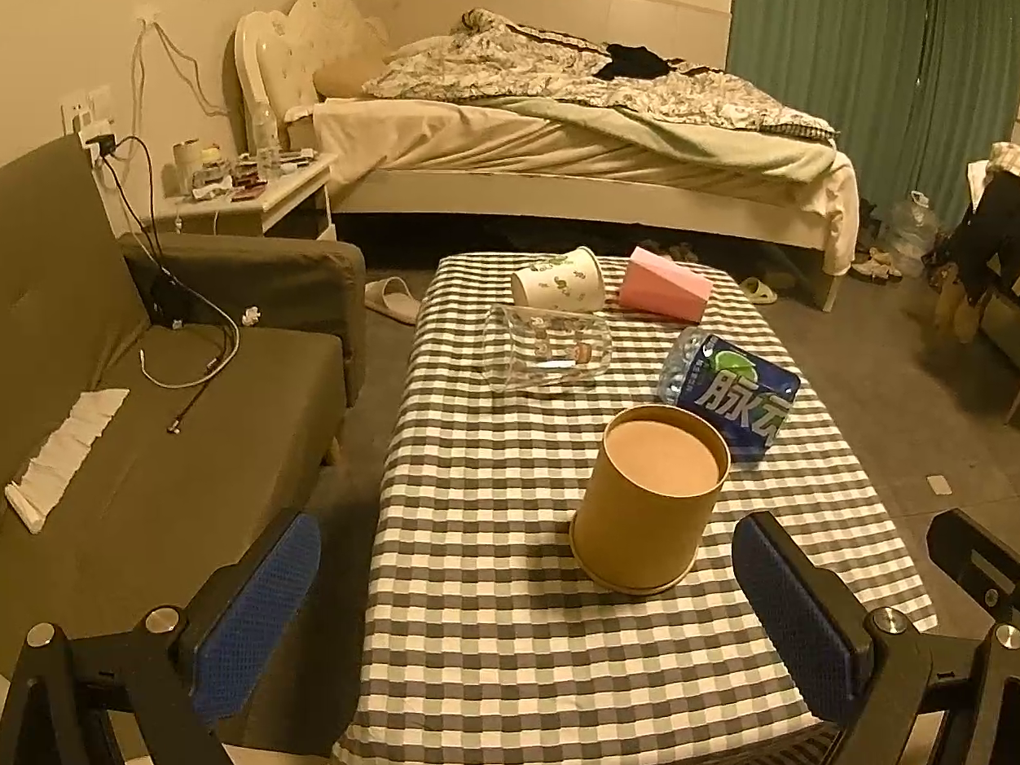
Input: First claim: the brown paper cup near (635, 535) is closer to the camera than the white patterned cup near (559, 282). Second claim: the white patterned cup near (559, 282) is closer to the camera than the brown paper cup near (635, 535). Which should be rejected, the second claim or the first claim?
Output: the second claim
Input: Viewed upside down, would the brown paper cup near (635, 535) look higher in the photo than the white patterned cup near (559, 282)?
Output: yes
